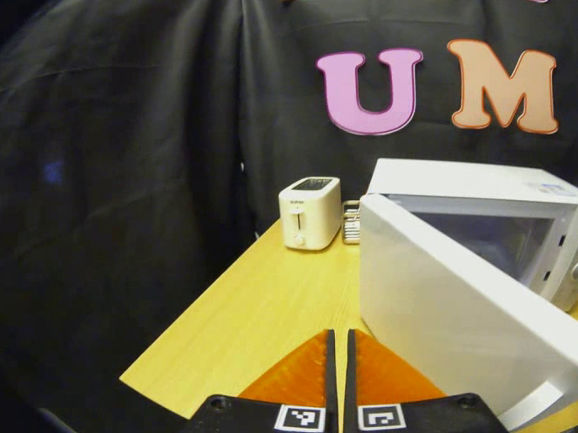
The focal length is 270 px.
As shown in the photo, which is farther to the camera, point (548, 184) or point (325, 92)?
point (325, 92)

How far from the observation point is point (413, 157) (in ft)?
2.184

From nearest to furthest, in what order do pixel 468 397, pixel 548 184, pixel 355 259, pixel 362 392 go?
pixel 468 397 < pixel 362 392 < pixel 548 184 < pixel 355 259

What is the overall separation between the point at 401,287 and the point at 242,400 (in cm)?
20.7

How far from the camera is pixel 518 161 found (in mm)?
528

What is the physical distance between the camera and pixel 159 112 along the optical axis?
1.905ft

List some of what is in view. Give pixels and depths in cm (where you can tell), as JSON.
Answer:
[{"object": "wooden table", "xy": [241, 321], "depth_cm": 43.8}, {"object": "small wire holder", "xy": [351, 223]}, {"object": "white toaster", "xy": [310, 210], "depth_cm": 59.9}, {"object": "white microwave", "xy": [484, 187], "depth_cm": 30.4}]

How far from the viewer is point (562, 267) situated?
24.5cm

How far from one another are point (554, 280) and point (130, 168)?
87.5cm

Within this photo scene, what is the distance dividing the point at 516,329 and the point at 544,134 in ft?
2.515

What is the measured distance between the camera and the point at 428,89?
1.895 ft

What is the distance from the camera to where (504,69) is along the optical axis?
1.461 ft

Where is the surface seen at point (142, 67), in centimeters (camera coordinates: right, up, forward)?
(-38.9, 40.8, 49.7)

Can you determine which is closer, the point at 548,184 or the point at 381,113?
the point at 548,184

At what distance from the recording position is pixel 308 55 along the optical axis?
683 millimetres

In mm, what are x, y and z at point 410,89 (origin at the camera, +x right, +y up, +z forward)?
(312, 399, 602)

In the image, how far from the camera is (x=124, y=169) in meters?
0.525

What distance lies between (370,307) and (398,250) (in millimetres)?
157
